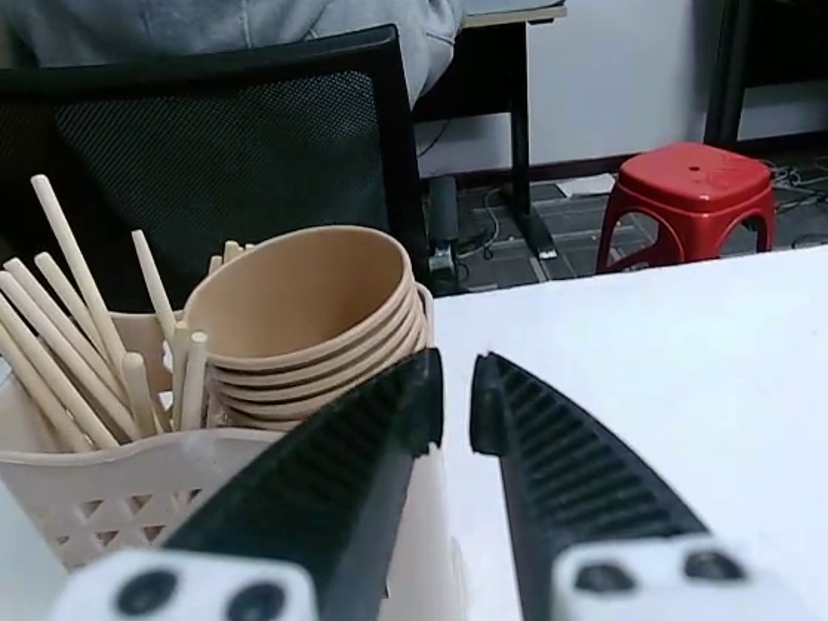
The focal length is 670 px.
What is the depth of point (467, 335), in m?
0.484
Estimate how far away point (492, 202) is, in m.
2.165
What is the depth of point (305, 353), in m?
0.185
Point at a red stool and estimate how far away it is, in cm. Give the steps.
Position in the image: (696, 188)
Edge pixels: (606, 212), (772, 191)
Apparent size = √((772 − 606)² + (212 − 191)²) = 167 px
Actual size ≈ 33.3 cm
Depth = focal length × actual size ÷ apparent size = 670 × 33.3 ÷ 167 = 133.6 cm
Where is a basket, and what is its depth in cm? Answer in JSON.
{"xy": [123, 497], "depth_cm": 21.0}
